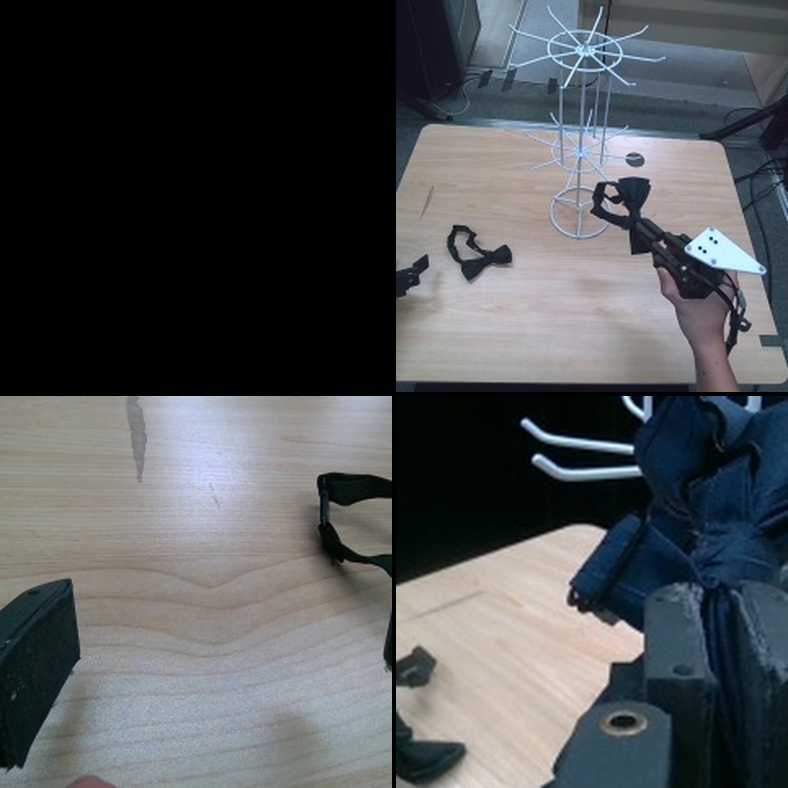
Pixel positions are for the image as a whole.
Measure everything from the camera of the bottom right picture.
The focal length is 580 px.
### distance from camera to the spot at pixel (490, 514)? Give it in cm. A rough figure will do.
Roughly 138 centimeters.

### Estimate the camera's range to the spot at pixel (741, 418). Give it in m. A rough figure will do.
Estimated at 0.15 meters.

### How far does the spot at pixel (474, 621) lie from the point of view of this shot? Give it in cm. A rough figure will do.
Approximately 55 centimeters.

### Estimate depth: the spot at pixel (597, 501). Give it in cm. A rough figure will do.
Somewhere near 161 centimeters.

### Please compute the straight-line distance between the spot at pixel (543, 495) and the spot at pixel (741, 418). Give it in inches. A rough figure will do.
Best guess: 54 inches.

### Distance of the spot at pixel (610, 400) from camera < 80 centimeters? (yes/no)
no

